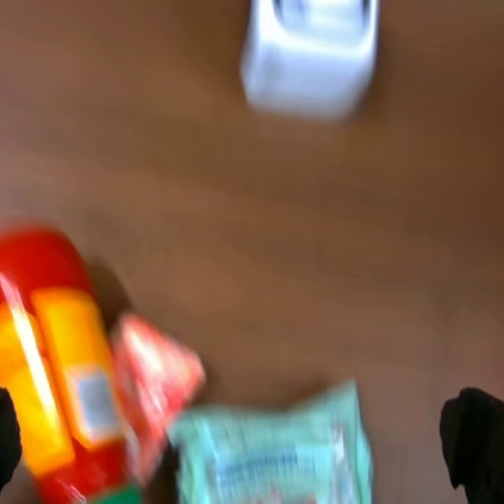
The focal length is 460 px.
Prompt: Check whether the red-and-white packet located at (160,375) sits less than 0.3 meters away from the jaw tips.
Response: yep

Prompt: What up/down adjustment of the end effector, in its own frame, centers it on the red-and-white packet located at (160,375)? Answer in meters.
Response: down 0.111

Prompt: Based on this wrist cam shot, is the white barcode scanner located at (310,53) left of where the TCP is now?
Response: nope

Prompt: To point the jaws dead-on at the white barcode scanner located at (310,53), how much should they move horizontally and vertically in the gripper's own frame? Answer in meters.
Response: right 0.052, then up 0.058

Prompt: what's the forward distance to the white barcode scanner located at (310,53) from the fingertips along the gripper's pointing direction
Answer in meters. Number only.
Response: 0.285

